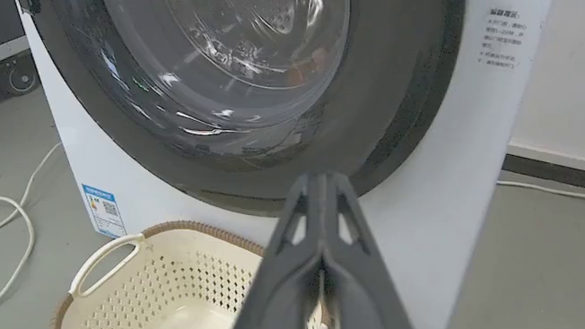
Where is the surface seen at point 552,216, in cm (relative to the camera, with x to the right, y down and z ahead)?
(52.0, 10.4, 85.5)

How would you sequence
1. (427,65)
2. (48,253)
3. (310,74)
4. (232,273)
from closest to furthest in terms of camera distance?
(427,65) → (310,74) → (232,273) → (48,253)

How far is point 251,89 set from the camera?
0.525 m

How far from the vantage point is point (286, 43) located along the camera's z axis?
1.530ft

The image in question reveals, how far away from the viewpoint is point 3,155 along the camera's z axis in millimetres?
1071

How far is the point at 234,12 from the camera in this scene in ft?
1.578

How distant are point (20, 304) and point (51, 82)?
364 millimetres

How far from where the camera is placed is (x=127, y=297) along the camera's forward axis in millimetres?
619

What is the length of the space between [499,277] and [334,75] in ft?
1.764

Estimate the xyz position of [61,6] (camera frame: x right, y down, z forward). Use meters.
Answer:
(-0.263, -0.180, 0.505)

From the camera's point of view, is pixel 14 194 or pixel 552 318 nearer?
pixel 552 318

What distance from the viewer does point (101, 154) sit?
2.172ft

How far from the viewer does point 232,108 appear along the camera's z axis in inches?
21.32

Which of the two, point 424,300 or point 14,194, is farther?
point 14,194

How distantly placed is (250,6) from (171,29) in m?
0.118

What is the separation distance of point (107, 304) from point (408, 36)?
0.508 metres

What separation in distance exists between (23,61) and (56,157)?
1.476 feet

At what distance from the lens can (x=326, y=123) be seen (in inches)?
16.57

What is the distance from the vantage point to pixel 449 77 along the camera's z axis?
0.331 metres

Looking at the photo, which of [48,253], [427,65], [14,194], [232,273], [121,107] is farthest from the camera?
[14,194]

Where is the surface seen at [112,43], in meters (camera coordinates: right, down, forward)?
(-0.212, -0.143, 0.526)

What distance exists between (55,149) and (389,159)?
3.160ft

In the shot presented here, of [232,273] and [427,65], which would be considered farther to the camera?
[232,273]
